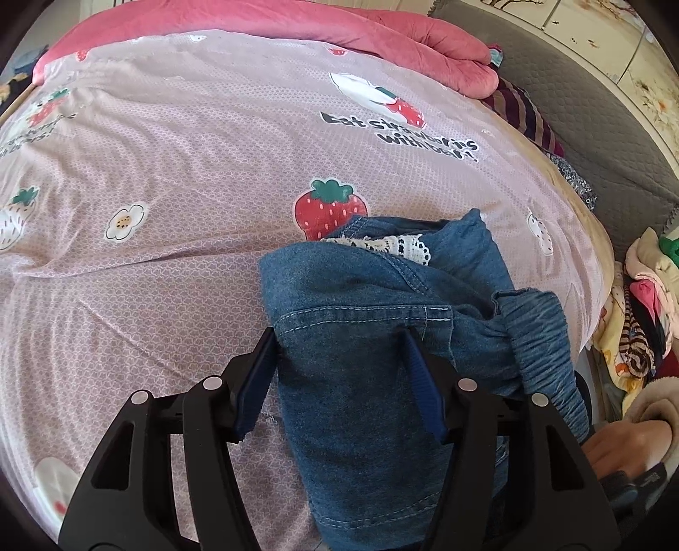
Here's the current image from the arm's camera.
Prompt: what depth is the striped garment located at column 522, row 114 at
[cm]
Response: 74.4 centimeters

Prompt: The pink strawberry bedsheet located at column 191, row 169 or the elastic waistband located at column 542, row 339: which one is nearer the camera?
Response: The elastic waistband

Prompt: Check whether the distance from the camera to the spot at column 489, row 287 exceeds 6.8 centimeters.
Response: Yes

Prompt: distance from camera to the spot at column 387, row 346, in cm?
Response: 10.1 centimeters

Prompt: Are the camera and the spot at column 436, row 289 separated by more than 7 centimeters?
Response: Yes

